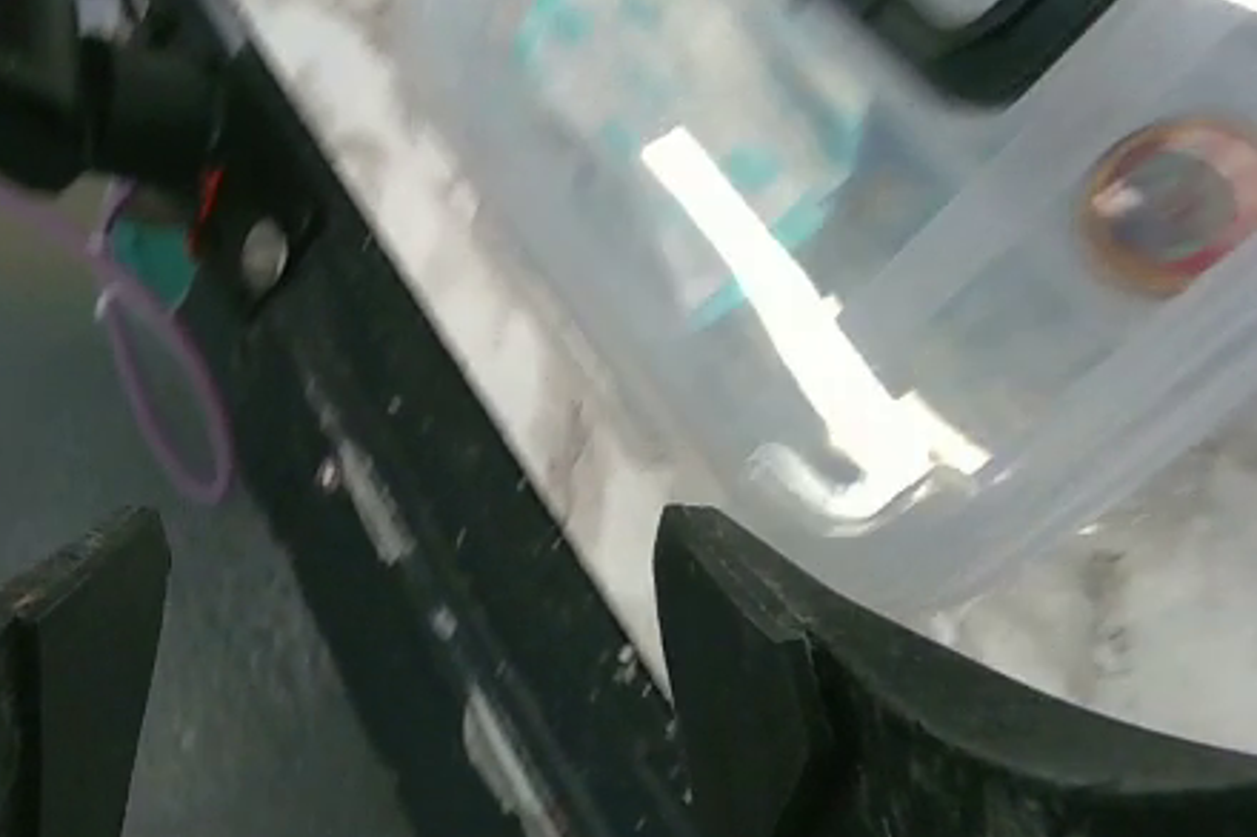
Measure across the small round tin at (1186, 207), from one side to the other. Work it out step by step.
True span ≈ 1.9 cm
Edges: (1130, 138), (1225, 256)
Apparent span = √((1225 − 1130)² + (256 − 138)²) = 151 px
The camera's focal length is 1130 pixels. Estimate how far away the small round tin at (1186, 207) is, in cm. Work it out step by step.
Distance from the camera = focal length × true span / apparent span = 1130 × 1.9 / 151 = 14.2 cm
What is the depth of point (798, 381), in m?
0.19
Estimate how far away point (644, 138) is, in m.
0.21
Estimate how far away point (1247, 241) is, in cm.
14.0
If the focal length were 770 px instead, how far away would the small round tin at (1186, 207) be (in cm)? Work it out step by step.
Distance from the camera = focal length × true span / apparent span = 770 × 1.9 / 151 = 9.7 cm
